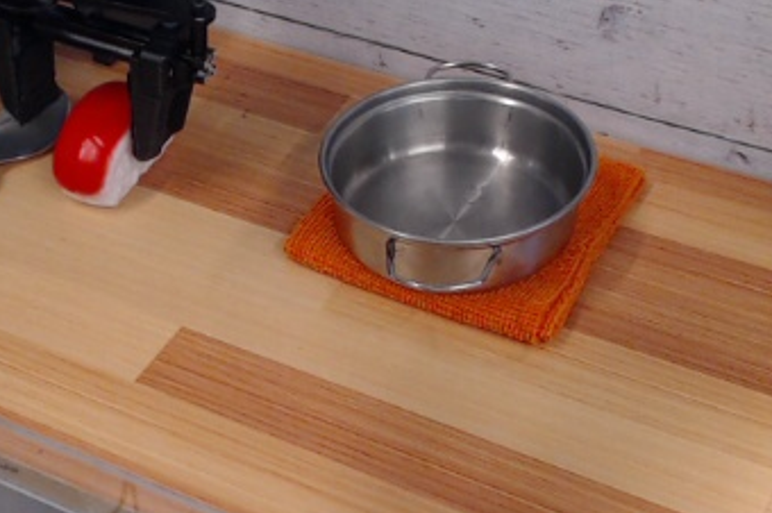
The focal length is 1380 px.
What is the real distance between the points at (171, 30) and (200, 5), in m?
0.01
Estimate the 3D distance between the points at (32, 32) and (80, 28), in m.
0.02
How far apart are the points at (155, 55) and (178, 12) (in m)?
0.02
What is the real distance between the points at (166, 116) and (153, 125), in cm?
0.7
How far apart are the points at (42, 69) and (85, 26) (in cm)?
4.4
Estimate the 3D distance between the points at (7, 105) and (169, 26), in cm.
8.1
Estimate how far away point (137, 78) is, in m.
0.50
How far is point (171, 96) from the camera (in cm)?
50.6
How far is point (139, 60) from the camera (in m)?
0.50
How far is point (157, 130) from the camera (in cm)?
51.7
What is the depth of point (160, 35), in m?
0.50
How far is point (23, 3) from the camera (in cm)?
51.9
